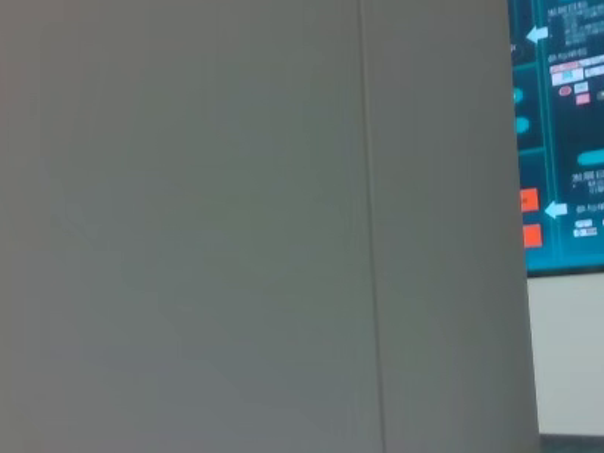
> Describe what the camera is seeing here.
A plain grey panel-like surface with a thin vertical seam fills most of the view. On the right, past its edge, there's part of a blue display or poster with text, white arrows and coloured shapes. Below that is a pale, blank surface with a dark strip at the bottom.
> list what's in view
Grey panelled surface, blue display or poster, pale surface, dark strip
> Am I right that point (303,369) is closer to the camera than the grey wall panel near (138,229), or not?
no
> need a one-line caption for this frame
A grey panelled surface partly blocks the view of a blue graphic display.
